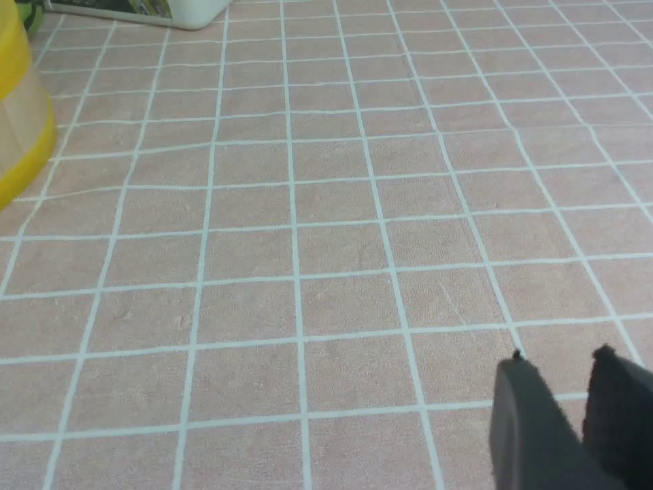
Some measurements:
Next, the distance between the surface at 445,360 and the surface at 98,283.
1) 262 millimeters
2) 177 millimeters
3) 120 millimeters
2
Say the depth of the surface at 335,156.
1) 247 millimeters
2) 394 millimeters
2
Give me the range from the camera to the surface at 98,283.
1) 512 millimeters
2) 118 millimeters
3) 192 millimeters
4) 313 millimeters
4
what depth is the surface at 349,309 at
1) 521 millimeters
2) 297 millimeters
2
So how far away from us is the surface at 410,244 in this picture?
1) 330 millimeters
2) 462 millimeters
1
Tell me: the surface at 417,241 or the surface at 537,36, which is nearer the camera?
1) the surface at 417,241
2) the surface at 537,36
1
